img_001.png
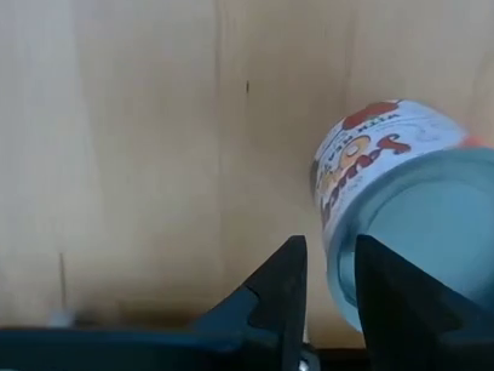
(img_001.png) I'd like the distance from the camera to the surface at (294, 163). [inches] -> 6.0 inches.
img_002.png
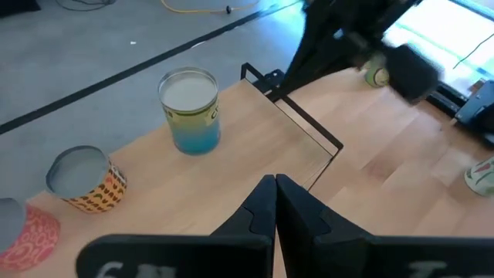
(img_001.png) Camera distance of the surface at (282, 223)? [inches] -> 6.4 inches.
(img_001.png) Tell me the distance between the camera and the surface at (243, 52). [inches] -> 5.4 inches.
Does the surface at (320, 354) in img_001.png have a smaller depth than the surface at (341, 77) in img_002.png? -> Yes.
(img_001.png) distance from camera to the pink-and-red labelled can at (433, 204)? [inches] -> 4.2 inches.
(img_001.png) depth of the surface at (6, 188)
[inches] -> 6.4 inches.
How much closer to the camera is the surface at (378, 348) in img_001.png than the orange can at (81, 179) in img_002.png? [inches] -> 7.1 inches.
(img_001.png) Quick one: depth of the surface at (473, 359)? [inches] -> 1.8 inches.
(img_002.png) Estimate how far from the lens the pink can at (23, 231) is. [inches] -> 9.0 inches.
